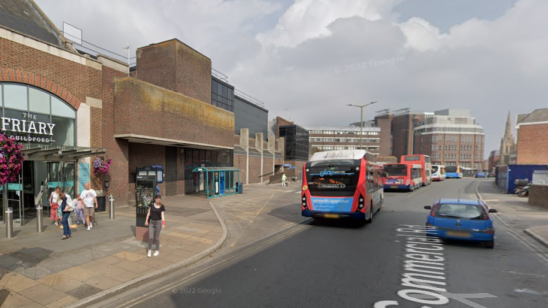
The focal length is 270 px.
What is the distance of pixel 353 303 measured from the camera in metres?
4.49

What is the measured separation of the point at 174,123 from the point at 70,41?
990 centimetres

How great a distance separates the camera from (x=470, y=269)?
19.8 feet

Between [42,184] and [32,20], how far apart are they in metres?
9.47

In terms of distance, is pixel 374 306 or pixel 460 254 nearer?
pixel 374 306

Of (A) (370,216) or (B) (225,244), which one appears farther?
(A) (370,216)

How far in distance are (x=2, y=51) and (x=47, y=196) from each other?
6050 millimetres

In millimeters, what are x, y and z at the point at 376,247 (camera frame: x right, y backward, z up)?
(2901, -7785, -2638)

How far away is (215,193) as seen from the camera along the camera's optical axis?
2045 centimetres

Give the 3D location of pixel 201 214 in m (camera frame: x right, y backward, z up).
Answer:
(-3.41, -12.92, -2.86)

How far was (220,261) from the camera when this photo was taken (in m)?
6.72

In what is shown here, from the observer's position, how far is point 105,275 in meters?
5.58

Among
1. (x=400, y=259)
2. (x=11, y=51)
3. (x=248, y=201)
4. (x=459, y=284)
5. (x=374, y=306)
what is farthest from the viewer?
(x=248, y=201)

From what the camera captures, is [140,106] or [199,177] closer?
[140,106]

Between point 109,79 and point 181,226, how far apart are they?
8934mm

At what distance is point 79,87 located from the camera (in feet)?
40.7

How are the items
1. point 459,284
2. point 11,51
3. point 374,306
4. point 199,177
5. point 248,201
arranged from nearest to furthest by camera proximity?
point 374,306 → point 459,284 → point 11,51 → point 248,201 → point 199,177

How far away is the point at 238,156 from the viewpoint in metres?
30.3

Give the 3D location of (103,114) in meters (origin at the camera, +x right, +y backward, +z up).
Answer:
(-8.44, -13.64, 1.98)

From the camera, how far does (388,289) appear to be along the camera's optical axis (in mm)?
5000

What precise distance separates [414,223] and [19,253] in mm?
12739

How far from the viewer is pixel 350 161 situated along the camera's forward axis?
10383mm

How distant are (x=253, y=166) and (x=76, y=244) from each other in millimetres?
26400
